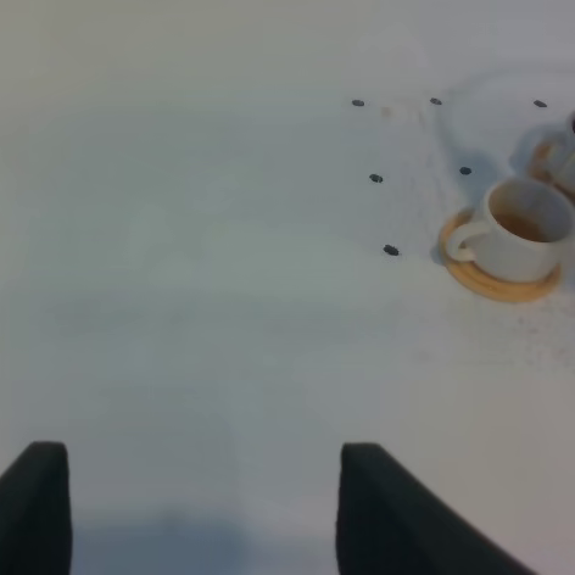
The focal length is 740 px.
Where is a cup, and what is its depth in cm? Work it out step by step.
Pixel: (517, 236)
Edge pixels: (493, 276), (535, 181)
Apparent size = sqrt((535 - 493)^2 + (276 - 181)^2) = 104 px
True size ≈ 5.6 cm
Depth = focal length * true size / apparent size = 740 * 5.6 / 104 = 39.8 cm
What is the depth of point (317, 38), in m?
0.555
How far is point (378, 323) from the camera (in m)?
0.392
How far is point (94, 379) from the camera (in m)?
0.362
